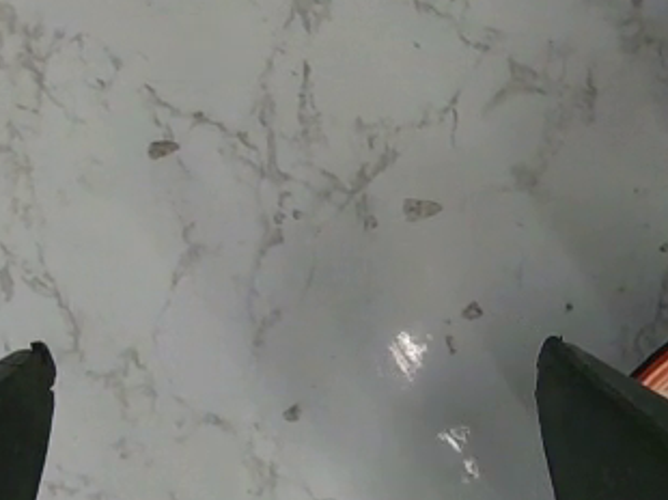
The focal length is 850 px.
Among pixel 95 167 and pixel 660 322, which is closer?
pixel 660 322

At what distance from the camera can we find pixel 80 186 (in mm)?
277

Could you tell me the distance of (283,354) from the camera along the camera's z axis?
0.864 feet

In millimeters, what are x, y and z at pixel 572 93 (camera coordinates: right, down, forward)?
(68, -44, 243)

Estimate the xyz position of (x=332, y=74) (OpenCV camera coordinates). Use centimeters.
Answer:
(0.0, -5.3, 25.8)

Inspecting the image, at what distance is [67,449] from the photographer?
28.0cm

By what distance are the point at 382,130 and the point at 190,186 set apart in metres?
0.06

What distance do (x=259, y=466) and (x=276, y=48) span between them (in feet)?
0.43

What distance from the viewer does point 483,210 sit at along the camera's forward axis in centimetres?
24.9

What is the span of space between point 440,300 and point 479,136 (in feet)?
0.16

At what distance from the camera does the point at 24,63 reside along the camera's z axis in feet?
0.92

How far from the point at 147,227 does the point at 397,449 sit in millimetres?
106

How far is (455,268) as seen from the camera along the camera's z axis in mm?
251

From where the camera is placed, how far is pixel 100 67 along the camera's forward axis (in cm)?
27.5

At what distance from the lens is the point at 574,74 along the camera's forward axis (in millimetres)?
243

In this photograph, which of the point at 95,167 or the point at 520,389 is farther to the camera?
the point at 95,167

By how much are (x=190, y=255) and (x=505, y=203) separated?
0.325 ft

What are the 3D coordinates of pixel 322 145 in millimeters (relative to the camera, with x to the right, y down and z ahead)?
(-4, -32, 259)

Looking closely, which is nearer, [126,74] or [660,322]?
[660,322]

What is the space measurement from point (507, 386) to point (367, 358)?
42mm

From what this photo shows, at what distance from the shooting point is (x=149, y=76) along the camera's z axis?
27.1 cm
